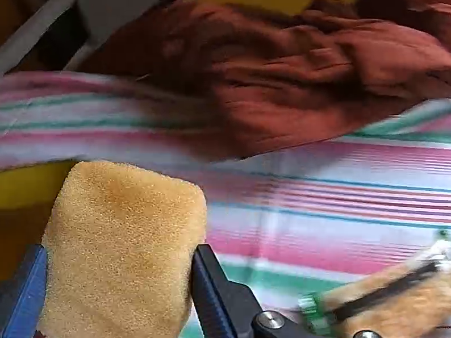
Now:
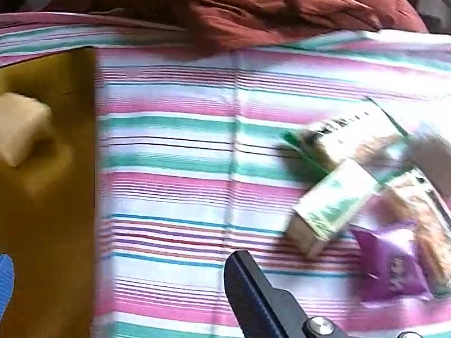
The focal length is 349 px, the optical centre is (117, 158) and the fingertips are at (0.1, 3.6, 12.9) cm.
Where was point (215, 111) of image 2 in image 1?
[232, 248]
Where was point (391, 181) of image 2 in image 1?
out of view
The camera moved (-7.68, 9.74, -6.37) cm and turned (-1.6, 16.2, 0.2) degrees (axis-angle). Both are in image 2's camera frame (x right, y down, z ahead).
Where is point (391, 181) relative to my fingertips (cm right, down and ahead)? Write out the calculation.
Match in image 1: out of view, so can't triangulate
Depth by eye ≈ 21.0 cm
Right of the camera ≈ 21.3 cm
Down from the camera ≈ 1.8 cm
Offset = (right, down, depth) − fingertips = (21.3, 1.8, 21.0) − (0.1, 3.6, 12.9) = (21.2, -1.8, 8.1) cm
Between the fingers? no
